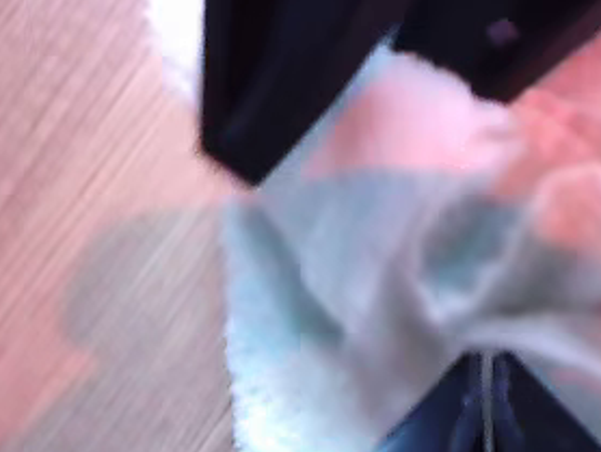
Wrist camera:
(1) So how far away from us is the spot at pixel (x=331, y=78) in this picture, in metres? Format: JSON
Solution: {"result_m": 0.114}
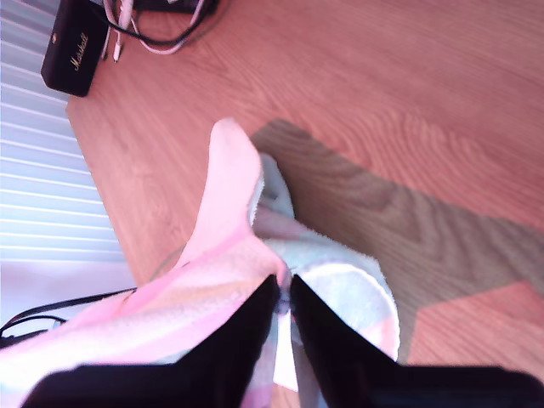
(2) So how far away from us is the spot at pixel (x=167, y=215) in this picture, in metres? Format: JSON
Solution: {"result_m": 0.442}
